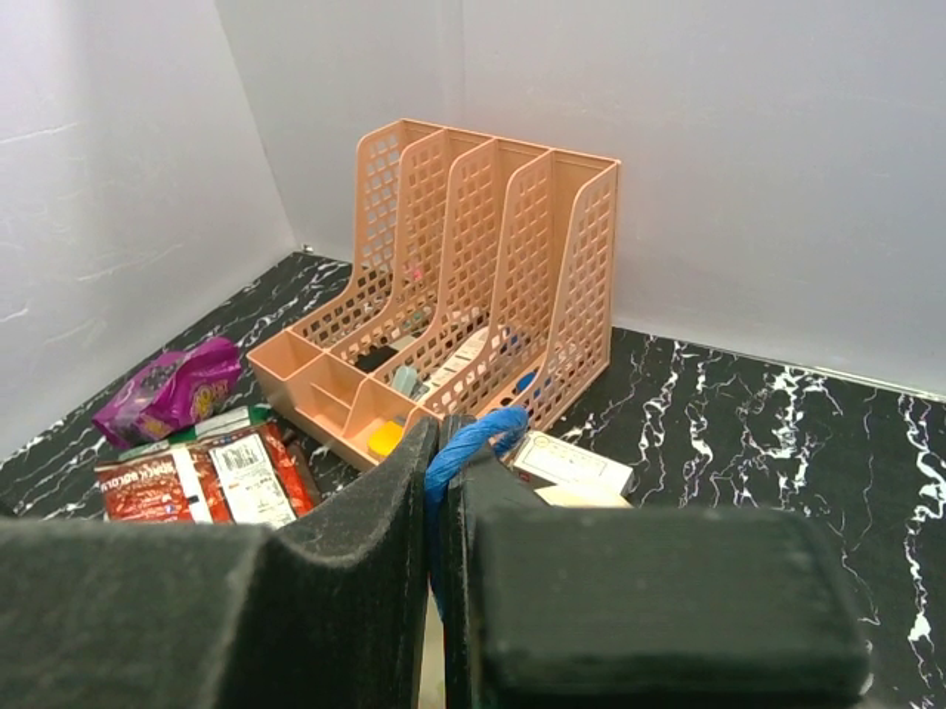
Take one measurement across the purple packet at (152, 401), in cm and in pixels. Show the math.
Physical size ≈ 17.7 cm
Edge pixels: (99, 428), (238, 359)
Size in pixels = √((238 − 99)² + (428 − 359)²) = 155 px
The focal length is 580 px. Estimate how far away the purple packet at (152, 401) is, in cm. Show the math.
Distance from the camera = focal length × physical size ÷ size in pixels = 580 × 17.7 ÷ 155 = 66.2 cm
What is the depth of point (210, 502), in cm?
55.9
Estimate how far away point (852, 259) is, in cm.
64.1
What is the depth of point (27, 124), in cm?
69.8
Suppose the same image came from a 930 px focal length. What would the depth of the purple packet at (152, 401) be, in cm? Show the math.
Distance from the camera = focal length × physical size ÷ size in pixels = 930 × 17.7 ÷ 155 = 106.2 cm
